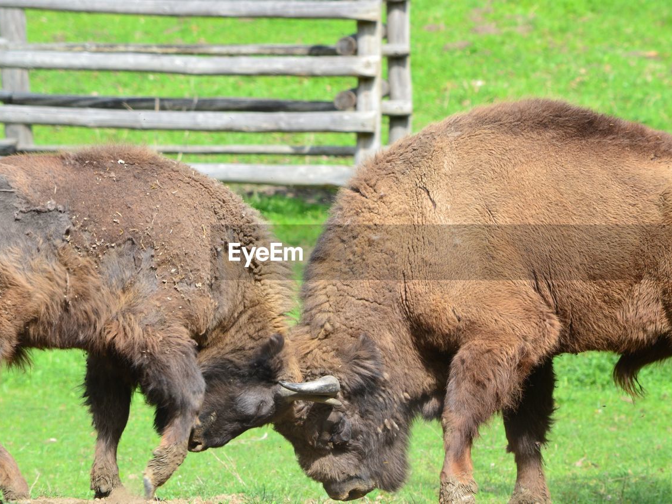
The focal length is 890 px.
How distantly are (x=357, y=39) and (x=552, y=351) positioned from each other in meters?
5.50

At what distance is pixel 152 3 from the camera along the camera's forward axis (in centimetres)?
1004

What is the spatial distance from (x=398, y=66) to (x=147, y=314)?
615 centimetres

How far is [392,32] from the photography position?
34.5 feet

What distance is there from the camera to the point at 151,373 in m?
5.33

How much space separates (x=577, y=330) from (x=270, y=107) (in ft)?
20.5

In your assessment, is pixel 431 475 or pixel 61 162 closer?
pixel 61 162

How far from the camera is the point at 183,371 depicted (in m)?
5.34

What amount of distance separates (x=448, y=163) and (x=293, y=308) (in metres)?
1.42

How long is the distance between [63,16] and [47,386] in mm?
12263

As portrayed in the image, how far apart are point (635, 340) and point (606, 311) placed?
0.85 ft

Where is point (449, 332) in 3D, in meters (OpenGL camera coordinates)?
(0.69, -0.49, -5.42)

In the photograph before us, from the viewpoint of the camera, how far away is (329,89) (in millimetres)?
15594

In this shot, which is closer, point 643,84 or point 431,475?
point 431,475

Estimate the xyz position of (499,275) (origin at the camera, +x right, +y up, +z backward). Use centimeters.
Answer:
(100, -14, -543)

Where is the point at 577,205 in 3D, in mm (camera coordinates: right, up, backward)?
(1499, 287, -5533)

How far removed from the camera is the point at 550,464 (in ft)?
24.5

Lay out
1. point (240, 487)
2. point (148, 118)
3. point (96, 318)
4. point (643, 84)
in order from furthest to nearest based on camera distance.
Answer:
1. point (643, 84)
2. point (148, 118)
3. point (240, 487)
4. point (96, 318)

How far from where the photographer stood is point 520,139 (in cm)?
574

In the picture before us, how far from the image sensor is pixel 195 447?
5.58 meters

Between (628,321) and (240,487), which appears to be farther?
(240,487)

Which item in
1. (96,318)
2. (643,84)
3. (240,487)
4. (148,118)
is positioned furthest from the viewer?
(643,84)

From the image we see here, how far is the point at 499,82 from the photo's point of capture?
14.9m
